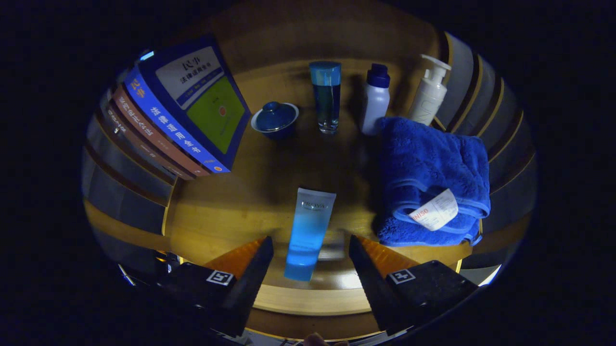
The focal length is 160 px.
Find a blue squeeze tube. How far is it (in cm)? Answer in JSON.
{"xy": [315, 201], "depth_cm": 19.5}
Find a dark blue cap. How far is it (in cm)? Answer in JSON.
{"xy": [377, 80], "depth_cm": 14.4}
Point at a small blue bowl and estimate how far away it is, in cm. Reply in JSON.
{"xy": [272, 121], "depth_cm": 21.9}
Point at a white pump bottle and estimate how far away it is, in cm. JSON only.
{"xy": [426, 104], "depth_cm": 15.3}
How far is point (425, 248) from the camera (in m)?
0.148
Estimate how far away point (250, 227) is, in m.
0.194
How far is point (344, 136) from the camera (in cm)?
24.6
